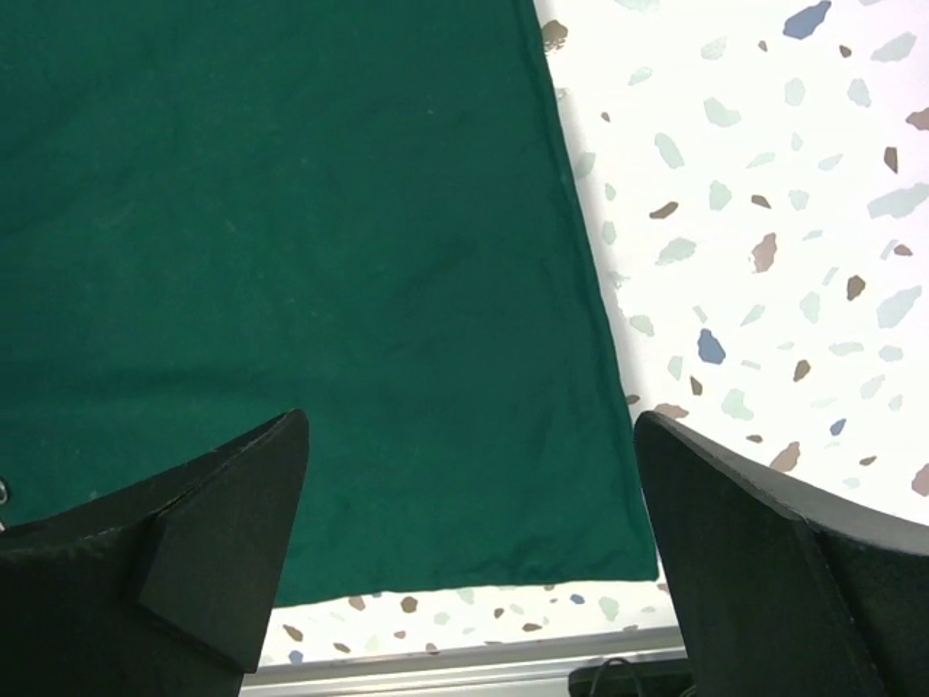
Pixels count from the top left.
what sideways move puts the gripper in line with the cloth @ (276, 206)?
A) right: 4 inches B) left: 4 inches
B) left: 4 inches

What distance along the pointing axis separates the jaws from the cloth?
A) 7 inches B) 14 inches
A) 7 inches

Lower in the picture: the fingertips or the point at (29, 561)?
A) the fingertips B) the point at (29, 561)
B) the point at (29, 561)

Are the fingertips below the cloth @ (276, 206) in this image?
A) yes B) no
A) yes

